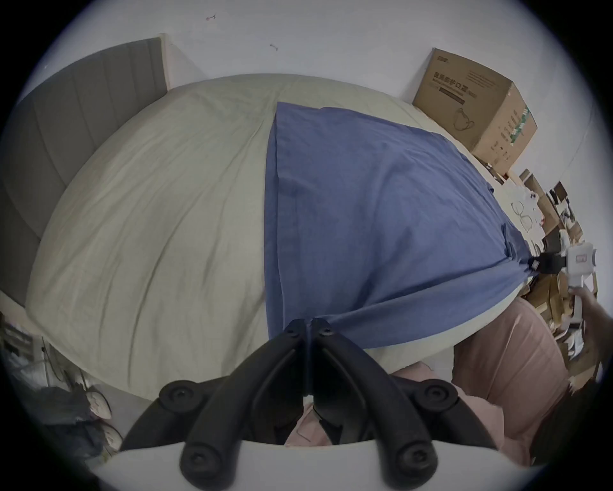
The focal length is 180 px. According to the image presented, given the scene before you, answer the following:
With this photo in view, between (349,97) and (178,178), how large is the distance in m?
0.574

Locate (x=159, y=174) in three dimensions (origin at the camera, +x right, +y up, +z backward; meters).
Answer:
(-0.186, 0.091, -0.169)

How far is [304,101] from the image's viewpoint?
339mm

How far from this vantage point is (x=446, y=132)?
0.609m

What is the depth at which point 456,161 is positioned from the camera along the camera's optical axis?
1.102ft

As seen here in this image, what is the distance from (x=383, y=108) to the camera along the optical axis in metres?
0.459

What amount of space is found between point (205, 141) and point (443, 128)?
3.607ft

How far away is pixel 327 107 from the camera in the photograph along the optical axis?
32.7 cm

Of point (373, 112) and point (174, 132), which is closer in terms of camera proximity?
point (174, 132)

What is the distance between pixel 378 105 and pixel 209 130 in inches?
22.14

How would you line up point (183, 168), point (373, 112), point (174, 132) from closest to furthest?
point (183, 168) < point (174, 132) < point (373, 112)

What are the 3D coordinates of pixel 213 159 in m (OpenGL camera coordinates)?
(-0.118, 0.109, -0.193)

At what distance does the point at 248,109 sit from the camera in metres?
0.278

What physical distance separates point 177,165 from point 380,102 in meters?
0.721

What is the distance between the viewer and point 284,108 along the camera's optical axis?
0.293 meters

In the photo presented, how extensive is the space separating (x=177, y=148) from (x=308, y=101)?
1.026ft

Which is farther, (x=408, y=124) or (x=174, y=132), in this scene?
(x=408, y=124)

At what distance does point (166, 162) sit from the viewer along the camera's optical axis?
0.592 ft

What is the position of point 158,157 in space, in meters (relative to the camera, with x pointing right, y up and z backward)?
(-0.212, 0.128, -0.182)

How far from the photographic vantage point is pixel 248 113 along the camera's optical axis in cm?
26.6

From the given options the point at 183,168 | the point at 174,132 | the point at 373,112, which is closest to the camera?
the point at 183,168

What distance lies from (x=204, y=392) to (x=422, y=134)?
0.594 meters
